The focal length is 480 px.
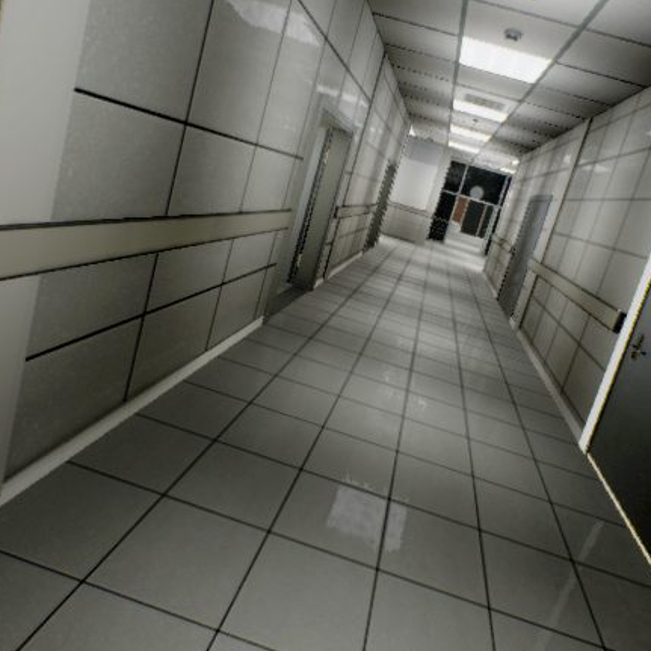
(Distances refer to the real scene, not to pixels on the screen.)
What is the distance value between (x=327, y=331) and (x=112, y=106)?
3.40 metres

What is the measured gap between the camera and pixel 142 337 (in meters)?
2.75

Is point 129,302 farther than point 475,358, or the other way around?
point 475,358

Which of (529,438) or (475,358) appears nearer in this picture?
(529,438)

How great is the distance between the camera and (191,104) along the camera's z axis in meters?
2.34

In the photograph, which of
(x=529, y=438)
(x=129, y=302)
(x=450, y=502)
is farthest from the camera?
(x=529, y=438)

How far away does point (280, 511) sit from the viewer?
96.5 inches

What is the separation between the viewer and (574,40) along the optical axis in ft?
12.4

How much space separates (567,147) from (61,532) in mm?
7819

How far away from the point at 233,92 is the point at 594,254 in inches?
155

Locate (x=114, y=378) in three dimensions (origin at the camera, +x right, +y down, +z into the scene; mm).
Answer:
(-1031, 239, 2630)

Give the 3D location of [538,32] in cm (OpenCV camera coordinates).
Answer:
(191, -264, 385)

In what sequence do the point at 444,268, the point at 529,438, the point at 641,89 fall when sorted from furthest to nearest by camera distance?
the point at 444,268, the point at 641,89, the point at 529,438

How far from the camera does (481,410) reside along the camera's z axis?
4.11 m

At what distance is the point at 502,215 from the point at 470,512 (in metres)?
10.8

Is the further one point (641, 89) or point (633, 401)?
point (641, 89)

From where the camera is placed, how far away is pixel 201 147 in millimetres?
2580

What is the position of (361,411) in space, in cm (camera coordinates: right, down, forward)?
(28, 60, 358)

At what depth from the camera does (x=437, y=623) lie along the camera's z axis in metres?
2.05

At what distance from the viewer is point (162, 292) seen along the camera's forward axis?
109 inches

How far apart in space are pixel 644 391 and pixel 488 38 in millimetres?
3611

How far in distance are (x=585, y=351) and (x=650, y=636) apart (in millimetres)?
2598

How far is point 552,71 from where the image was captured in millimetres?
4717
